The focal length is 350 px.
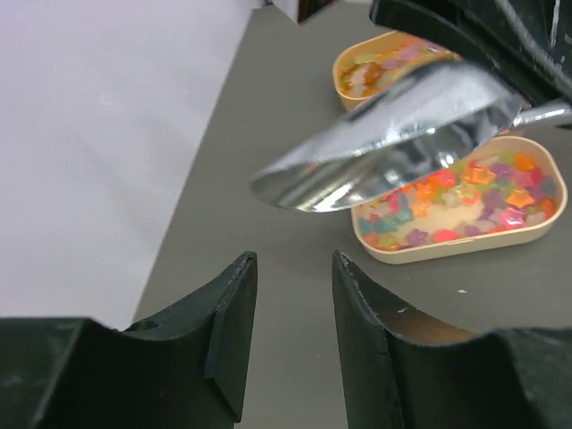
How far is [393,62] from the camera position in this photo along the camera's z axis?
18.56 inches

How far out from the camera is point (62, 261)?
0.397 metres

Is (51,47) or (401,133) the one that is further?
(51,47)

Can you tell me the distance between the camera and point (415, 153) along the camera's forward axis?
15.4cm

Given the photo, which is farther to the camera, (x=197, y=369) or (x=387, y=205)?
(x=387, y=205)

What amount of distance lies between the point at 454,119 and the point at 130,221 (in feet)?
1.463

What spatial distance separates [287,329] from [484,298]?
7.93 inches

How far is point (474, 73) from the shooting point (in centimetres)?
13.0

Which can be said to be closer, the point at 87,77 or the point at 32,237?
the point at 32,237

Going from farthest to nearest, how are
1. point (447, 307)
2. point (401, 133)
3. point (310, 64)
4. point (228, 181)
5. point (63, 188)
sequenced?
point (310, 64) > point (228, 181) > point (63, 188) > point (447, 307) > point (401, 133)

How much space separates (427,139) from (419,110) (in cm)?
3.2

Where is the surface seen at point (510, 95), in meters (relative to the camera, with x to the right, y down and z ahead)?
(0.085, -0.045, 0.131)

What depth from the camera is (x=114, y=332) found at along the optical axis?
0.041 metres

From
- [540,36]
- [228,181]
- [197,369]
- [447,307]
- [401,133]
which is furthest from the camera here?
[228,181]

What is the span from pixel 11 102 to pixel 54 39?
88mm

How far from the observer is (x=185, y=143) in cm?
55.7

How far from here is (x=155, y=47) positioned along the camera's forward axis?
49.7 cm

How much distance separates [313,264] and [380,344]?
35.2 centimetres

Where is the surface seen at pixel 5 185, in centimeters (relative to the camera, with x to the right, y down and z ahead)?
(-27.5, -2.8, 34.5)

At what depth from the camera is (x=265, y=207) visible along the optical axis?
475 millimetres

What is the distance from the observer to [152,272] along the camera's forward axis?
50.4cm

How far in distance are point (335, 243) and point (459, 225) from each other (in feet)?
0.441

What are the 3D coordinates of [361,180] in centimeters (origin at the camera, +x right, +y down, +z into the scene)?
(3.1, -1.4, 14.4)
